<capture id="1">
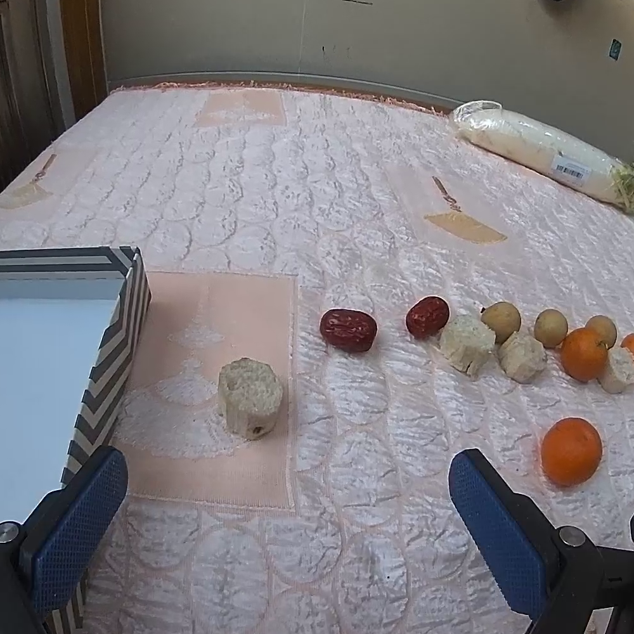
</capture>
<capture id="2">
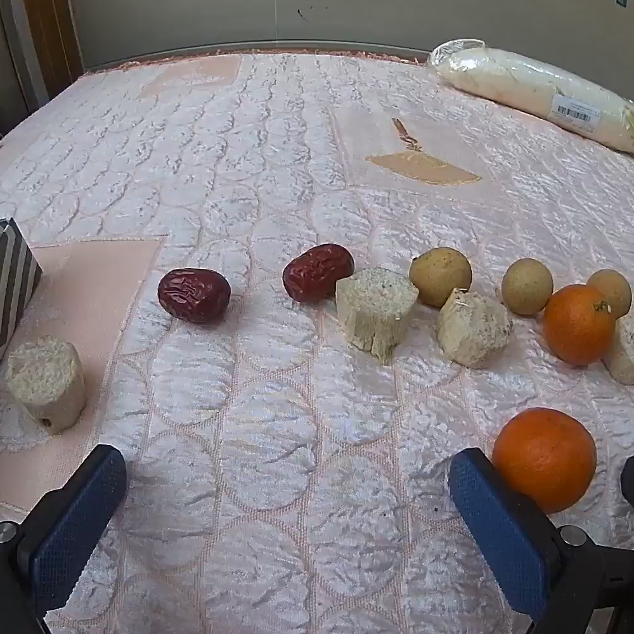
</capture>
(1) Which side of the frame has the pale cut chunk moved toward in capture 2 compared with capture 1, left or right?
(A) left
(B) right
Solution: B
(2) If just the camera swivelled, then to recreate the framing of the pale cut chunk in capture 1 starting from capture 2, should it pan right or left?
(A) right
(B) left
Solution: A
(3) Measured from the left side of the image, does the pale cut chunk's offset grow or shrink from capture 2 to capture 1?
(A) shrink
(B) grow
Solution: A
